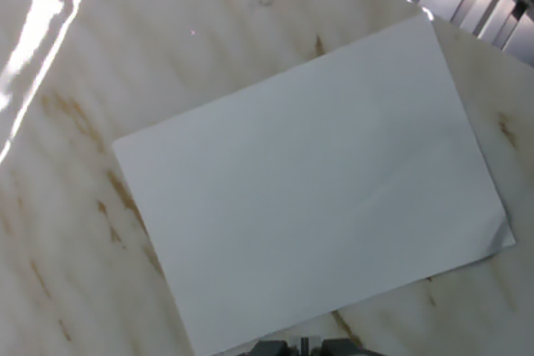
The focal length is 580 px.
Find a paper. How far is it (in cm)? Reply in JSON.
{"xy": [313, 186], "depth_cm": 50.5}
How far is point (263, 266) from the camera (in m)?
0.512
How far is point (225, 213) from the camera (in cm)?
51.3
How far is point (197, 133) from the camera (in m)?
0.512
